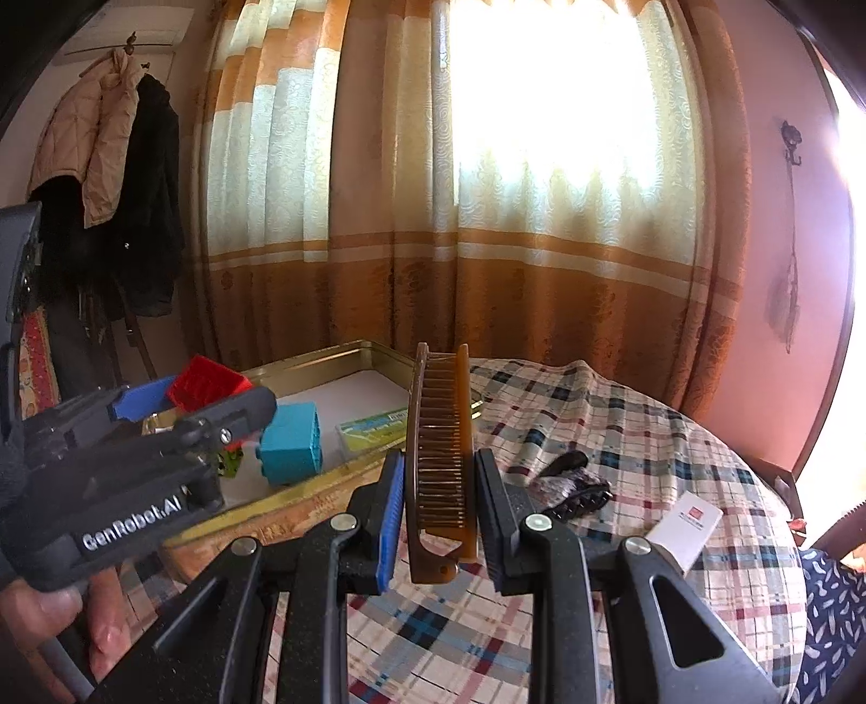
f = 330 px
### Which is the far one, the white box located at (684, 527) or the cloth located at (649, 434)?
The cloth.

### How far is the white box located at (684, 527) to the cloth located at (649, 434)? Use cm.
16.0 centimeters.

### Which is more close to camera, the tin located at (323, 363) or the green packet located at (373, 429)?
The green packet.

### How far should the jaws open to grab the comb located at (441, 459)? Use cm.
2.3 centimeters.

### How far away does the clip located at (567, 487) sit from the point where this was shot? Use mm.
214 millimeters.

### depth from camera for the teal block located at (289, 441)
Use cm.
20.8 centimeters.

